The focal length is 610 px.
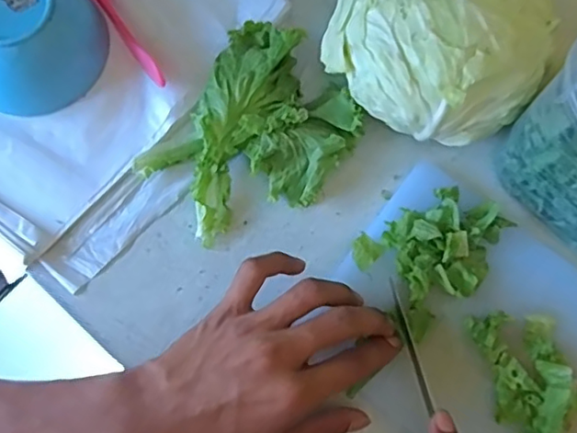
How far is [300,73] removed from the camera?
0.419 meters

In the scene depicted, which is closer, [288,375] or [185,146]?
[288,375]

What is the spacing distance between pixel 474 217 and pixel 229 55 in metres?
0.188

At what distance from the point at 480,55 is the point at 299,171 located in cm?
12.6

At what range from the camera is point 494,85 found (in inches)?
14.05

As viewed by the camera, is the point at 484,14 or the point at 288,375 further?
the point at 484,14

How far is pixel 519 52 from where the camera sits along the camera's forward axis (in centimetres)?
35.8

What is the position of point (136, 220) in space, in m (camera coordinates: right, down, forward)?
(-0.099, 0.002, 0.388)

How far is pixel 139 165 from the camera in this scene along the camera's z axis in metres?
0.387

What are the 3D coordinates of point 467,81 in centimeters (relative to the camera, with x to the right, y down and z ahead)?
(10.1, -7.7, 34.8)

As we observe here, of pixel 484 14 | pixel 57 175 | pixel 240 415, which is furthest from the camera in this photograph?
pixel 57 175

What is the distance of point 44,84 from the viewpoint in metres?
0.398

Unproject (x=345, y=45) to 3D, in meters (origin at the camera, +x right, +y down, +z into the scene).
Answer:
(0.035, -0.107, 0.379)

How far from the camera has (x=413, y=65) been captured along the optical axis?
353 millimetres

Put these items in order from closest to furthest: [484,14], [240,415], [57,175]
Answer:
[240,415] → [484,14] → [57,175]

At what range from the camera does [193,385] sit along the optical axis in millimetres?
314

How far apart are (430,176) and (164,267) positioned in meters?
0.183

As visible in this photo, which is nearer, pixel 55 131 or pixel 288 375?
pixel 288 375

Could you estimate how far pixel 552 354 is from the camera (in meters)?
0.367

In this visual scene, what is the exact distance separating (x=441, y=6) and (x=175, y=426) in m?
0.271

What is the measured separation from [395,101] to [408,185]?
0.199ft

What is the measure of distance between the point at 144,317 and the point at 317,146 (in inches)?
5.98

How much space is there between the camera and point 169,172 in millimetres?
395
